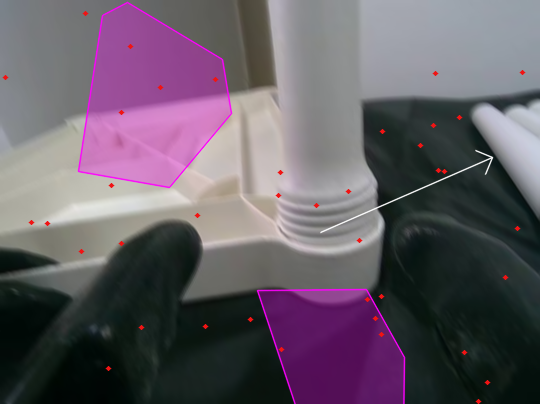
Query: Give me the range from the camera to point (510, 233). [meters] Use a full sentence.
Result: The camera depth at point (510, 233) is 0.198 meters.
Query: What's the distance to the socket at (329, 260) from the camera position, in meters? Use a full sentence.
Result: Measured from the camera, the socket at (329, 260) is 0.158 meters away.
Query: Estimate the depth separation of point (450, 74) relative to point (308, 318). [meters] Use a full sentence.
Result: Point (450, 74) is farther from the camera than point (308, 318) by 0.292 meters.
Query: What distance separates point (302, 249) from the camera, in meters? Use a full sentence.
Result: From the viewpoint of this photo, point (302, 249) is 0.161 meters away.
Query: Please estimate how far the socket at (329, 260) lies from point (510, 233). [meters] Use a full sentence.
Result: As the crow flies, the socket at (329, 260) to point (510, 233) is 0.119 meters.
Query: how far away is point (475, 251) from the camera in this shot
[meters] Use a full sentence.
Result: The distance between the lens and point (475, 251) is 0.071 meters.
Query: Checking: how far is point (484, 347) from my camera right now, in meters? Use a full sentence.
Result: The distance between the camera and point (484, 347) comes out to 0.066 meters.
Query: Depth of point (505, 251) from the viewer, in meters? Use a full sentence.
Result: Point (505, 251) has a depth from the camera of 0.071 meters.
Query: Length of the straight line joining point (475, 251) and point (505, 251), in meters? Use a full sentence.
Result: The vector from point (475, 251) to point (505, 251) has a length of 0.006 meters.
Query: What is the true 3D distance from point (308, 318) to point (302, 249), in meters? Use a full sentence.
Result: The segment joining point (308, 318) and point (302, 249) has a length of 0.035 meters.
